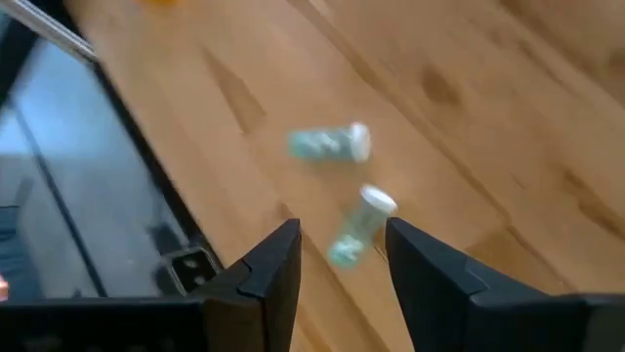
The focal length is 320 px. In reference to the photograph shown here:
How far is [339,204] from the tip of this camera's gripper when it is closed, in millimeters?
155

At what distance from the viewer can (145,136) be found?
14.41 inches

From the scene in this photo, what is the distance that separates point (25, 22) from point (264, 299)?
20.56 inches

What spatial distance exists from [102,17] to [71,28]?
63 mm

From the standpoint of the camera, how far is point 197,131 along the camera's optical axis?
0.332m

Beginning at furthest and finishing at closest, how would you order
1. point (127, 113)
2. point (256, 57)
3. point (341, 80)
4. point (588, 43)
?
point (127, 113), point (256, 57), point (341, 80), point (588, 43)

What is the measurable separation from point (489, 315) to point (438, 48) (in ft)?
0.731

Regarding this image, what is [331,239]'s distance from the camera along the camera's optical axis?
0.873 feet

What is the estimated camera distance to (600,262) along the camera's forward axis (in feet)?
0.631

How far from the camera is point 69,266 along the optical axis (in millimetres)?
1584

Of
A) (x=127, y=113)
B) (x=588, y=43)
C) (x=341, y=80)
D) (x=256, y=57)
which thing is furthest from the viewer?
(x=127, y=113)

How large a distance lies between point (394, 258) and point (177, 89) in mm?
329

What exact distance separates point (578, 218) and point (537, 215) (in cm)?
2.2

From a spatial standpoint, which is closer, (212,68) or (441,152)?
(441,152)

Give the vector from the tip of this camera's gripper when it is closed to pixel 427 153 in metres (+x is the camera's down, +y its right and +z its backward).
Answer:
(-0.036, 0.070, -0.126)

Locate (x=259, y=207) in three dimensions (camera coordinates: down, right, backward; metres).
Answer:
(0.029, -0.056, -0.297)

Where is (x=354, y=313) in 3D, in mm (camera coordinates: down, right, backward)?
(111, 29, -256)

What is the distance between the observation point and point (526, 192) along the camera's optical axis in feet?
0.685

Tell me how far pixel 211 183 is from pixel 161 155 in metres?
0.080

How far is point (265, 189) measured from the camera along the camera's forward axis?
29.5cm

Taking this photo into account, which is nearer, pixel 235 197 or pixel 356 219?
pixel 356 219

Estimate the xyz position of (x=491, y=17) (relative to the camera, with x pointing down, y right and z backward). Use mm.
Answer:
(-111, 120, -219)

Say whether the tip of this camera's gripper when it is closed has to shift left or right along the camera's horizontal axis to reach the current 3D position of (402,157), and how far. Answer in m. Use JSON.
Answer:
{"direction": "right", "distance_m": 0.053}

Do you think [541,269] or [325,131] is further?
[325,131]

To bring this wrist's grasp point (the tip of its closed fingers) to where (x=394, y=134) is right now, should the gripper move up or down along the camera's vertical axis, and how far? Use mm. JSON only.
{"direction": "up", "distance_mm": 51}

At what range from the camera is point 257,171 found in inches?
11.75

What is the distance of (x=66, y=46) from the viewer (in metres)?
0.401
